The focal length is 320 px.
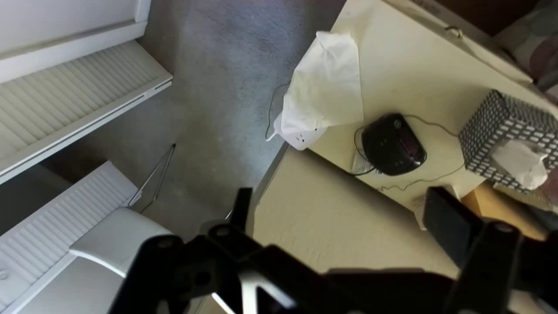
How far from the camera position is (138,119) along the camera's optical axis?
1.92 metres

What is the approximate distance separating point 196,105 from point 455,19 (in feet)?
4.02

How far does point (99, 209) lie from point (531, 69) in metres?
2.45

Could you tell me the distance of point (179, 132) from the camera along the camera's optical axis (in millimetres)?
1860

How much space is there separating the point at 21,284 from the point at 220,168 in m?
1.31

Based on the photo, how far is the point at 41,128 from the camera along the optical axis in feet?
3.67

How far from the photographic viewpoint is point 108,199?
7.550ft

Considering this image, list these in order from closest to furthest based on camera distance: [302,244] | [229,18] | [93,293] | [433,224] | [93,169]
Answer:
1. [433,224]
2. [302,244]
3. [229,18]
4. [93,293]
5. [93,169]

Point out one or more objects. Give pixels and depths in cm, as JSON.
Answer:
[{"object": "black clock", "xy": [394, 143], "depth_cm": 65.5}]

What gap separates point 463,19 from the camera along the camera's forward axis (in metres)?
1.05

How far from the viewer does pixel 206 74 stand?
1585 mm

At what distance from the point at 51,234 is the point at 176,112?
1.17 meters

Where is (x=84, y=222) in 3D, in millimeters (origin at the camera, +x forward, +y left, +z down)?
(2152, 1321, 432)

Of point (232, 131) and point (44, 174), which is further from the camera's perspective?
point (44, 174)

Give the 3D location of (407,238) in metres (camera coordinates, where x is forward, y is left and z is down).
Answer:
(0.750, -0.297, 0.187)

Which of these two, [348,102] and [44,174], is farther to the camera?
[44,174]

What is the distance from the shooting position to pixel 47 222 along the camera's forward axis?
2044 millimetres

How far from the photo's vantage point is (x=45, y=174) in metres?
2.84
